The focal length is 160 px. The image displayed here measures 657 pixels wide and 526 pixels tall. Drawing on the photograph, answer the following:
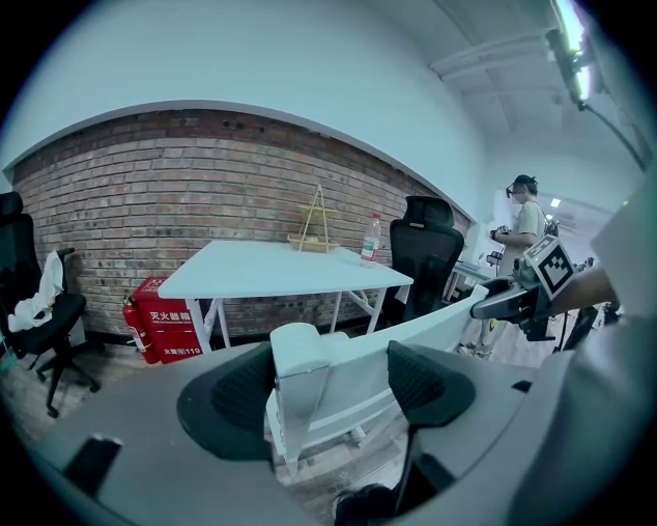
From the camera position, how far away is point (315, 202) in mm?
914

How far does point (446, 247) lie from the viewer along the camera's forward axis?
0.719m

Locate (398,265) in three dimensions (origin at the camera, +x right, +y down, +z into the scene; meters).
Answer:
(0.486, 0.014, 1.036)

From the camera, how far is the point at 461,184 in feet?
4.661

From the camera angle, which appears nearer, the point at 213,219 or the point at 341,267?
the point at 341,267

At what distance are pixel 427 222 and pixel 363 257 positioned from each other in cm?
47.7

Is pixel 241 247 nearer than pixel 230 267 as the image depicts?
No

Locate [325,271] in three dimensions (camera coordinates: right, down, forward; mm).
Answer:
(-9, 28, 524)

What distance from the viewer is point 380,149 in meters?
0.849

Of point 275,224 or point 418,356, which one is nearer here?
point 418,356

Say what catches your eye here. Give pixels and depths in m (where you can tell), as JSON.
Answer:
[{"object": "tabletop", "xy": [266, 270], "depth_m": 0.455}, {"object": "bottle", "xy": [371, 239], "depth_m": 0.604}, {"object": "red box", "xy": [163, 317]}, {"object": "brick wall", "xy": [204, 174], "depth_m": 0.613}]

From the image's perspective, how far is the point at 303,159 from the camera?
80.6 centimetres

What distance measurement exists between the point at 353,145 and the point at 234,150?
0.690 m

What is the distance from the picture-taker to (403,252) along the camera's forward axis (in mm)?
970

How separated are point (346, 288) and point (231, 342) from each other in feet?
3.224

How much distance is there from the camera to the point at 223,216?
2.358 feet

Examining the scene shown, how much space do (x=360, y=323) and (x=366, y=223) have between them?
0.918 meters

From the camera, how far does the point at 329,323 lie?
126.4 centimetres
